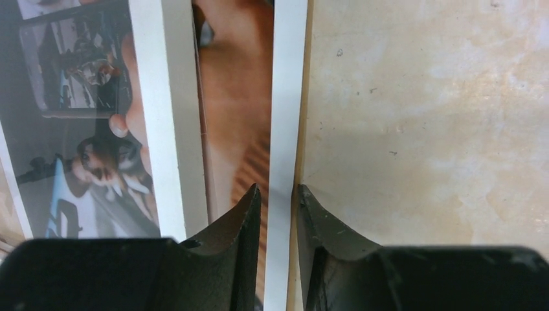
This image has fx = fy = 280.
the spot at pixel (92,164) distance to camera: 22 centimeters.
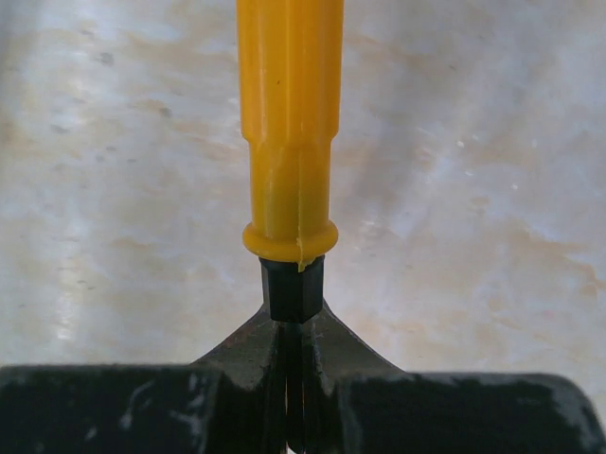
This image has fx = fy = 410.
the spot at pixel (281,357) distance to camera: 9 centimeters.
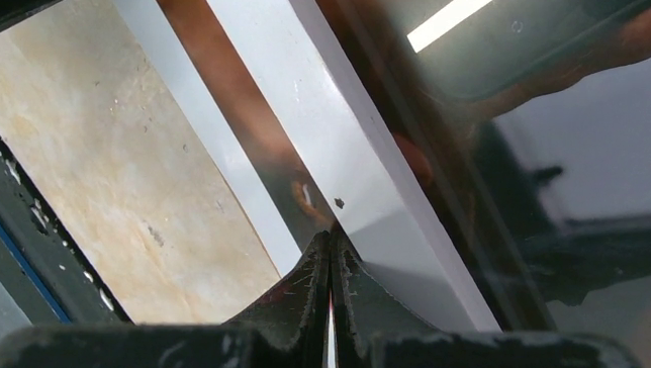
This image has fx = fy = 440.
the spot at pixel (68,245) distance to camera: 27 centimeters.
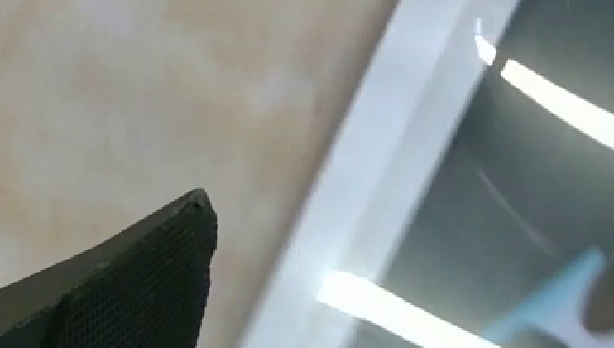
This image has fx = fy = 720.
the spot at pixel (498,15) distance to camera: 24 centimeters.
